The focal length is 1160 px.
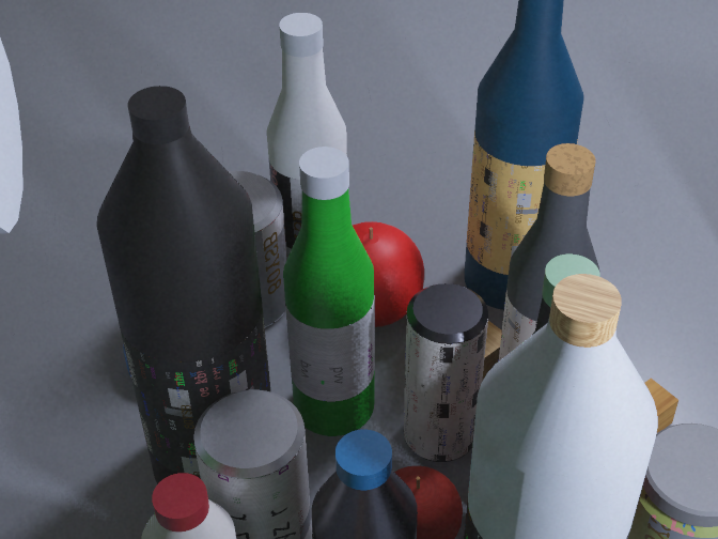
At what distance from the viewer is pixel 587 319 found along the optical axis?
1.625 ft

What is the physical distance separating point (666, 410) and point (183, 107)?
0.420 m

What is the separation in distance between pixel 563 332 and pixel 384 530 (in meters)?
0.181

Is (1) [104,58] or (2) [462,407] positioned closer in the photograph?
(2) [462,407]

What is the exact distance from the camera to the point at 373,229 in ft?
2.904

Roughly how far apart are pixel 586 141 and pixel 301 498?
51.2 cm

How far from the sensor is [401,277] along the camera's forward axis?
868 mm

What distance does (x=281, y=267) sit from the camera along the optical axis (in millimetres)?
889

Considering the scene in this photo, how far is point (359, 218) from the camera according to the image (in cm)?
100.7

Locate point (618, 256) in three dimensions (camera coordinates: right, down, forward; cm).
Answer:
(21.9, -1.1, 97.0)

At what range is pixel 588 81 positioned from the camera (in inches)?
45.26

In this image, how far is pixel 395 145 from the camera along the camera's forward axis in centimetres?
107.9

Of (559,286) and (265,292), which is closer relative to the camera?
(559,286)

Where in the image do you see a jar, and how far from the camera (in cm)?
[696,487], 68.1 cm

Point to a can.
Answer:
[256, 464]

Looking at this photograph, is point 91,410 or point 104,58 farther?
point 104,58

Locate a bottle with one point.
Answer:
(329, 303)

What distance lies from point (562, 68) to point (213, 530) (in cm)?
38.5

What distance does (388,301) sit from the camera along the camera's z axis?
0.869 meters

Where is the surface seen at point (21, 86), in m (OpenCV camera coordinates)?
(-0.332, -0.180, 1.151)
